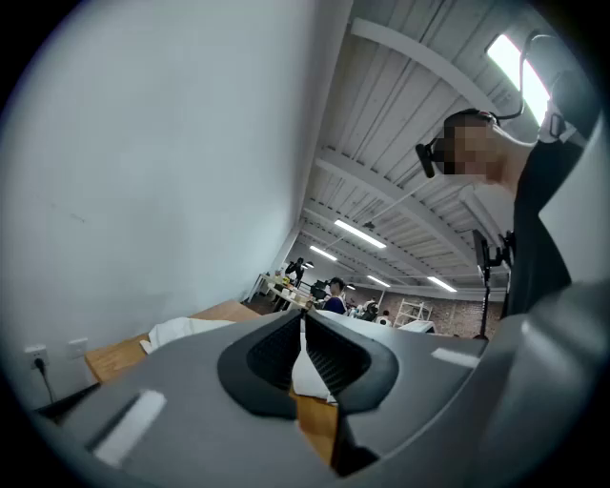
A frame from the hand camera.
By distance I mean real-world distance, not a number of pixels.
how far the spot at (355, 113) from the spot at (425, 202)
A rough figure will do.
1.8 m
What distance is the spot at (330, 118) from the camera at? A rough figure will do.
1.5 m
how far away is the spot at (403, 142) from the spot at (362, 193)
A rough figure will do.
1.3 m
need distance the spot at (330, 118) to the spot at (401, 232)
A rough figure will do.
2.8 m
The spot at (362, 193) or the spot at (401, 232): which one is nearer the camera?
The spot at (362, 193)
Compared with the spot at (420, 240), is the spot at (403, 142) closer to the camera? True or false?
True
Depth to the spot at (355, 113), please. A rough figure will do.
1.3 m
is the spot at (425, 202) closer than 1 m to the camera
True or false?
False
